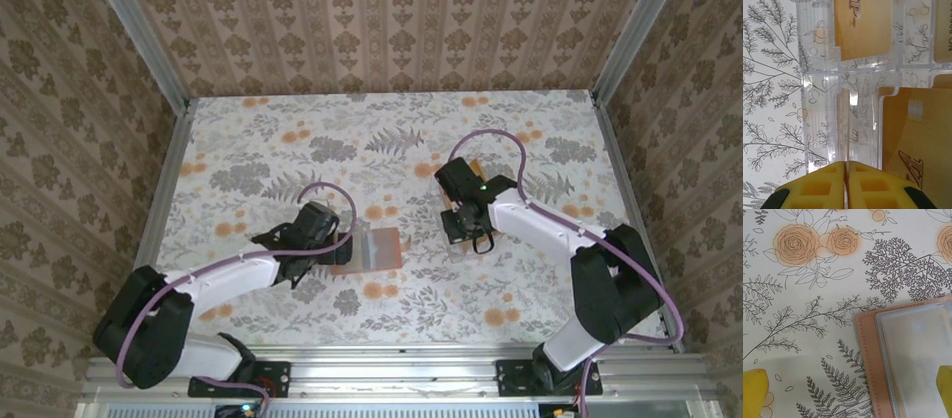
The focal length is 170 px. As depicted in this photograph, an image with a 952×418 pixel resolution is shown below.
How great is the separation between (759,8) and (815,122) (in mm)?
103

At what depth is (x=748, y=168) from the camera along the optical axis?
0.151 m

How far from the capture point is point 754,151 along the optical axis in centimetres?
14.9

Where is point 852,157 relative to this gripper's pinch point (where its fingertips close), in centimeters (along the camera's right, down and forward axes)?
(0.6, 1.2, 5.8)

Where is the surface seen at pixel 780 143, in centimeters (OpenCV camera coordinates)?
(-6.0, 3.5, 15.1)

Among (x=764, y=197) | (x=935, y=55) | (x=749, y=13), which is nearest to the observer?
(x=935, y=55)

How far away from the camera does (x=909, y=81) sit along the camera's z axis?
0.145m

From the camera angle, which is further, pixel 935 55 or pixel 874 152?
pixel 874 152

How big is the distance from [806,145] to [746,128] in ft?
0.175

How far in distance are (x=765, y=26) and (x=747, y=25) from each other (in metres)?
0.014

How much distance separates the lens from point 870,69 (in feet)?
0.471

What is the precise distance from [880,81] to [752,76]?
0.108 metres

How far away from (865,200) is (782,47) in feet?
0.423

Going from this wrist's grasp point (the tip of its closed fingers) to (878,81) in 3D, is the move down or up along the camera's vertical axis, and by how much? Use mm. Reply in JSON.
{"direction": "up", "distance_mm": 55}

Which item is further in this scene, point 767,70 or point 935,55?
point 767,70

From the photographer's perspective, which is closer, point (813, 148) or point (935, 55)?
point (935, 55)

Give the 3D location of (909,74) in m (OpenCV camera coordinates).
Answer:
(0.052, -0.025, 0.144)

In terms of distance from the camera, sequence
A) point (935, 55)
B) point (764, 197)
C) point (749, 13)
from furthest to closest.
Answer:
point (764, 197) > point (749, 13) > point (935, 55)

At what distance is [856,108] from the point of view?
0.148 metres

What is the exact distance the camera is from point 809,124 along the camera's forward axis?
5.93 inches

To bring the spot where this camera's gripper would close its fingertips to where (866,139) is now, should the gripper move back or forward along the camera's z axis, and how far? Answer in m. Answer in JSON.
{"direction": "forward", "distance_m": 0.051}

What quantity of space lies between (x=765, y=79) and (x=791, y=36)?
0.041 meters

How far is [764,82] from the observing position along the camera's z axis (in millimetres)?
142

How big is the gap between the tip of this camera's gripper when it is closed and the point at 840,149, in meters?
0.062

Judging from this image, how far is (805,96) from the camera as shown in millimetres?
147

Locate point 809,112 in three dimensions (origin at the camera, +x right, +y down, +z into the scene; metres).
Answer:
(-0.033, 0.007, 0.149)

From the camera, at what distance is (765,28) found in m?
0.136
